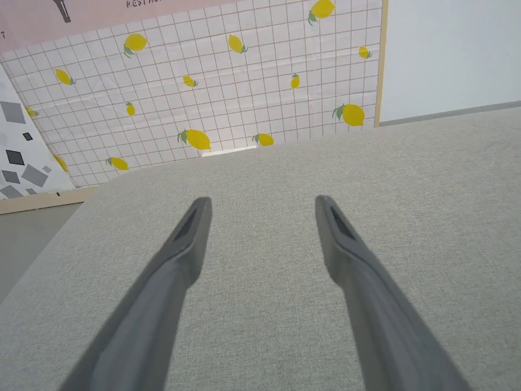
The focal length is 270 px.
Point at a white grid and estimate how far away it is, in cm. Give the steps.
Position in the image: (242, 102)
Edge pixels: (34, 120), (378, 48)
Apparent size = √((378 - 34)² + (120 - 48)²) = 351 px
Actual size ≈ 124.3 cm
Depth = focal length · actual size / apparent size = 270 · 124.3 / 351 = 95.6 cm
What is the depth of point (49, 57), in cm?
84.5
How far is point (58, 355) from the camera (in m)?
0.232
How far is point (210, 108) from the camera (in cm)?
95.6
